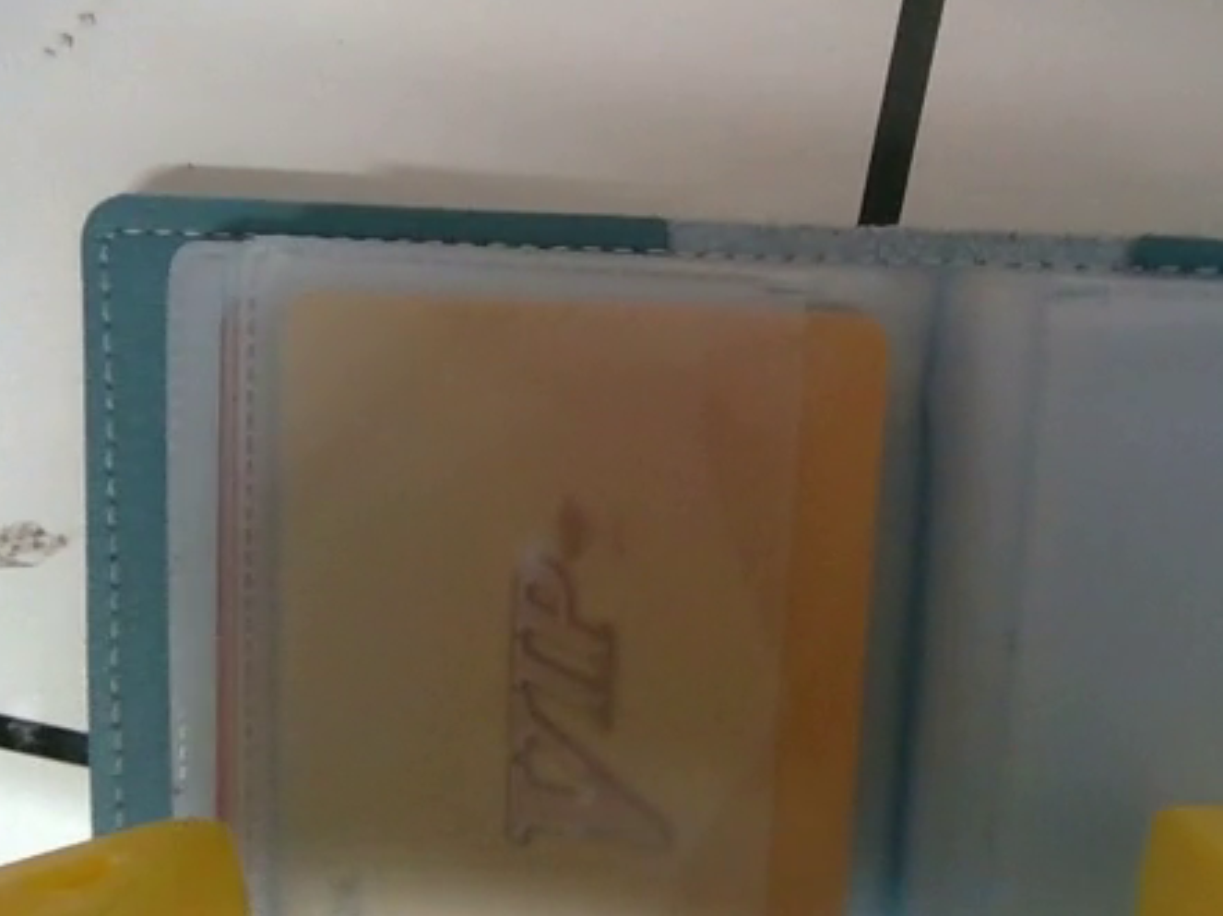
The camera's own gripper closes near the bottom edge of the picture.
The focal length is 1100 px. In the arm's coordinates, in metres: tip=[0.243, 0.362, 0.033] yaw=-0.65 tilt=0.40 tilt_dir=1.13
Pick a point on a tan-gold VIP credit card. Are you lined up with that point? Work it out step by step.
Tan-gold VIP credit card: pixel (568, 707)
Going straight down, the gripper lands at: (695, 828)
Error right in the image ≈ -0.011 m
Error up in the image ≈ 0.012 m
Image right, in the arm's axes = (cos(yaw), sin(yaw)) = (cos(-0.65), sin(-0.65)) = (0.796, -0.605)
Image up, in the arm's axes = (-sin(yaw), cos(yaw)) = (0.605, 0.796)
Move = error right · image right + error up · image up = -0.011 · (0.796, -0.605) + 0.012 · (0.605, 0.796) = (-0.001, 0.016) m
New position = tip + move = (0.243, 0.362) + (-0.001, 0.016) = (0.242, 0.378) m
Length of the move = √((-0.001)² + 0.016²) = 0.016 m
Lined up (within 0.02 m)? 0.016 < 0.02, so yes
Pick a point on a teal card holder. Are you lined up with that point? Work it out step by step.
Teal card holder: pixel (117, 624)
Going straight down, the gripper lands at: (695, 828)
Error right in the image ≈ -0.058 m
Error up in the image ≈ 0.019 m
Image right, in the arm's axes = (cos(yaw), sin(yaw)) = (cos(-0.65), sin(-0.65)) = (0.796, -0.605)
Image up, in the arm's axes = (-sin(yaw), cos(yaw)) = (0.605, 0.796)
Move = error right · image right + error up · image up = -0.058 · (0.796, -0.605) + 0.019 · (0.605, 0.796) = (-0.035, 0.050) m
New position = tip + move = (0.243, 0.362) + (-0.035, 0.050) = (0.208, 0.412) m
Length of the move = √((-0.035)² + 0.050²) = 0.061 m
Lined up (within 0.02 m)? 0.061 ≥ 0.02, so no
